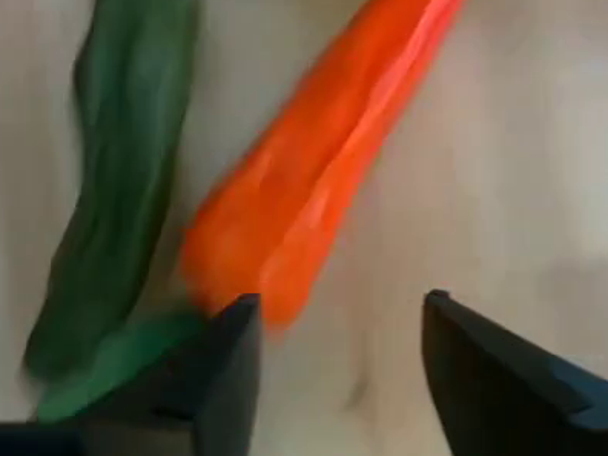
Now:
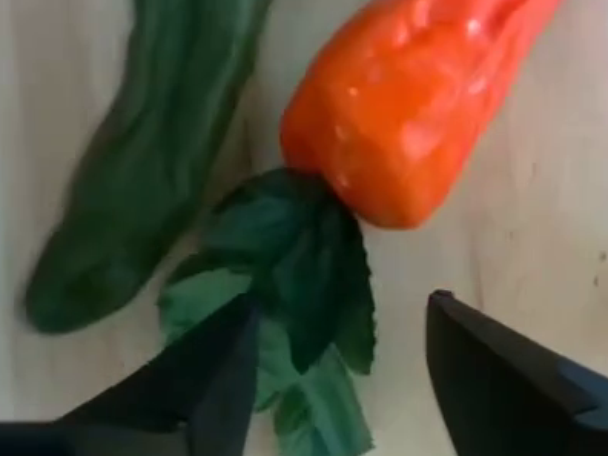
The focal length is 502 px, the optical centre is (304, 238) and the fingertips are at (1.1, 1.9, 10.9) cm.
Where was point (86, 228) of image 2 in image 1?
[66, 302]
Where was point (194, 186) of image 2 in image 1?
[137, 273]
